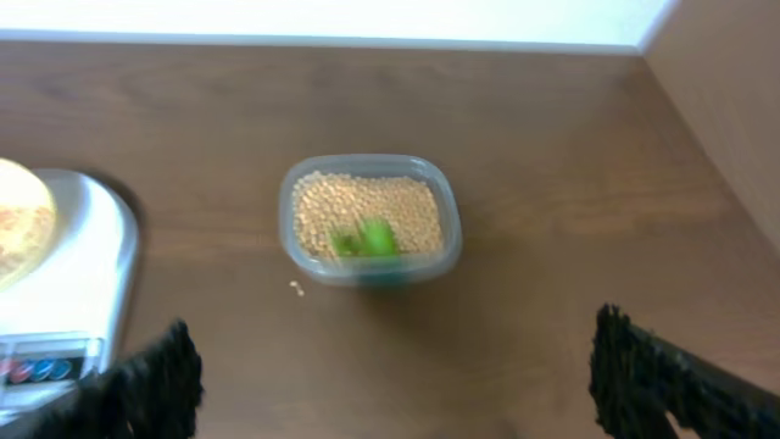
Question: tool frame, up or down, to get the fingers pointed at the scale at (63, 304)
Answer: Down.

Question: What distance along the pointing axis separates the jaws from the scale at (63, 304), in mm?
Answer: 199 millimeters.

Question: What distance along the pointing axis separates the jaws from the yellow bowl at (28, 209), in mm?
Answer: 243 millimeters.

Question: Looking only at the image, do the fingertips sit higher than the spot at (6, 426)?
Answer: Yep.

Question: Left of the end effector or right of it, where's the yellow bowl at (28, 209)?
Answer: Left.

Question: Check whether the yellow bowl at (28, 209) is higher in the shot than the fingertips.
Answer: Yep.

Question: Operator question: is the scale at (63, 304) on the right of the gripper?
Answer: Nope.

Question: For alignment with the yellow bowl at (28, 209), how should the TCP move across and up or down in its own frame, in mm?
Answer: 317 millimeters to the left; 66 millimeters down.

